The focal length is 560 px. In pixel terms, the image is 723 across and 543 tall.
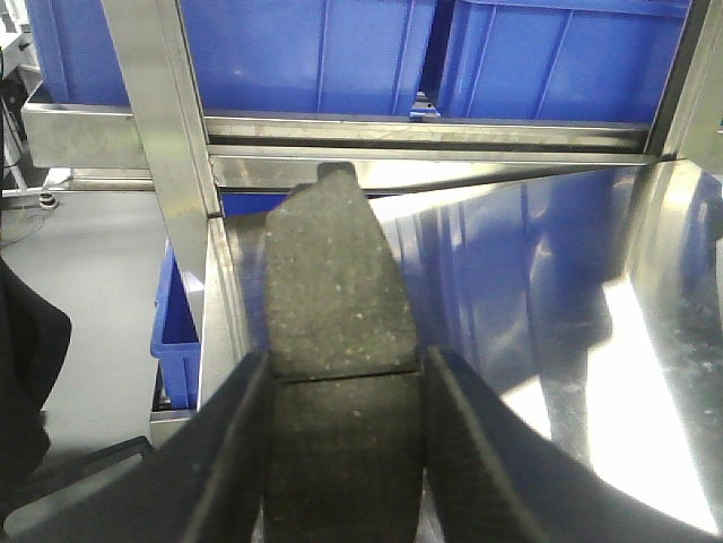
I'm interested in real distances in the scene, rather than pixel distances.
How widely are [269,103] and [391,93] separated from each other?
0.15m

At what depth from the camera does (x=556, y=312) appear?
0.51 meters

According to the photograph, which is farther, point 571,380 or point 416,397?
point 571,380

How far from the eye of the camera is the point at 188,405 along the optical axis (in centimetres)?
96.5

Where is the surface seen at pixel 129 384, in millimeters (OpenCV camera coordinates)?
(-582, 363, 1483)

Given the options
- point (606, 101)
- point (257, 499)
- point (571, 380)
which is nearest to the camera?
point (257, 499)

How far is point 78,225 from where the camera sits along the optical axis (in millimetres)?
2063

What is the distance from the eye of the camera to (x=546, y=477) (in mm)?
73

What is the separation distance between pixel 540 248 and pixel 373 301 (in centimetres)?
50.3

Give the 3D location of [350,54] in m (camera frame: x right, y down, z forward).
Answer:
(0.001, -0.230, 0.675)

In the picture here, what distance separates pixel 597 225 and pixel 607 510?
1.974 ft

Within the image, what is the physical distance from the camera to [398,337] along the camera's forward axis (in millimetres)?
116

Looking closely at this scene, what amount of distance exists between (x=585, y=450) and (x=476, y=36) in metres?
0.49

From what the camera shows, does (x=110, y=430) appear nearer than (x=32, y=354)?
No

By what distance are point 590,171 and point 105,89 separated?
0.59 metres

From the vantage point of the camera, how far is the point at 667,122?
2.310 feet

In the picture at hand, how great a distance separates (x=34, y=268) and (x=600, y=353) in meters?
1.89

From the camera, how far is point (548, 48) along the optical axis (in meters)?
0.71

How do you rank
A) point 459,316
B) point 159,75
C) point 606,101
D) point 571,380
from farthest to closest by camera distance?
point 606,101, point 159,75, point 459,316, point 571,380

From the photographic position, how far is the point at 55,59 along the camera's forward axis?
61.7 cm

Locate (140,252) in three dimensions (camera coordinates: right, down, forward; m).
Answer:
(-0.717, 0.023, 1.923)

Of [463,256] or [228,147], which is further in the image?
[228,147]

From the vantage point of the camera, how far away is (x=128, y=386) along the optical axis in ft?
4.86
